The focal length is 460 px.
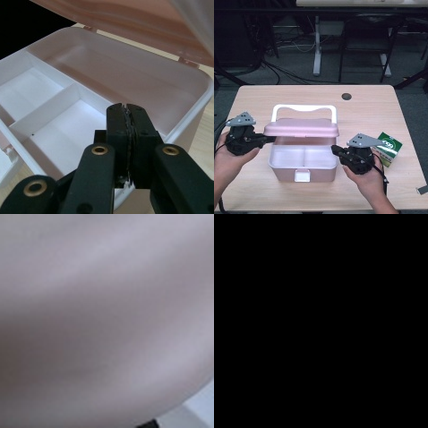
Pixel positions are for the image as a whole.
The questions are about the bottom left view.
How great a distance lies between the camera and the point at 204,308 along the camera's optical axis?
91mm

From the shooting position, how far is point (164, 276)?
85 millimetres

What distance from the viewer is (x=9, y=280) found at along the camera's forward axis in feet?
0.245

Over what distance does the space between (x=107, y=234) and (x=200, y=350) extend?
2.8 cm

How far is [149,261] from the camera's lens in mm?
83

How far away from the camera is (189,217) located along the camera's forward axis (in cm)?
9.1

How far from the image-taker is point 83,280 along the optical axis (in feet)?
0.251

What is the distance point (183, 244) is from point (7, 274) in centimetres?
3.3

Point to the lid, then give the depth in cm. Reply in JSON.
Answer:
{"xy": [119, 293], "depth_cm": 7.9}

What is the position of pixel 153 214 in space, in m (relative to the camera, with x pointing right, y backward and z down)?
(0.008, -0.088, -0.019)

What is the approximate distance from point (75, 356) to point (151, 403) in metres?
0.018

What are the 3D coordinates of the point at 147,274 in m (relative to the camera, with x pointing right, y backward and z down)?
(0.007, -0.082, -0.008)

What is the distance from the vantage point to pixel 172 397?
3.43 inches

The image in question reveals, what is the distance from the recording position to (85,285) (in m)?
0.076
